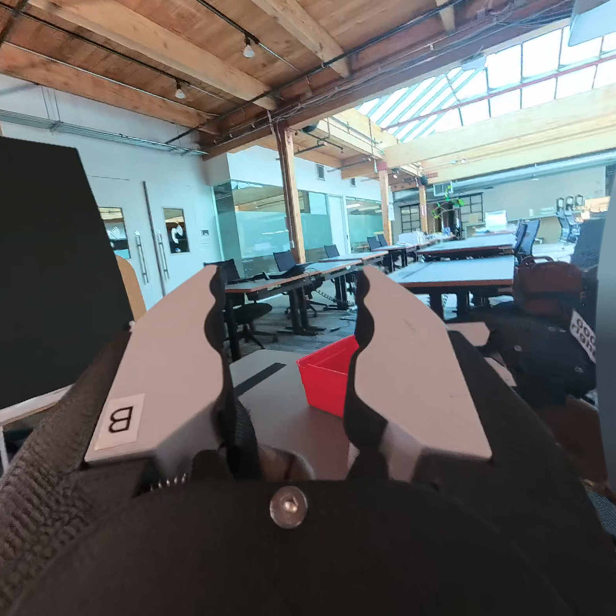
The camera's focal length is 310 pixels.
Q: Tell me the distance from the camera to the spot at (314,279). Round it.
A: 12 feet.
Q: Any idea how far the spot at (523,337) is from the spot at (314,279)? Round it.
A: 11 feet.
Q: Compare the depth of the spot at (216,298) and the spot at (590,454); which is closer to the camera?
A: The spot at (216,298).
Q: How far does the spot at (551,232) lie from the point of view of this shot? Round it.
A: 17 feet.
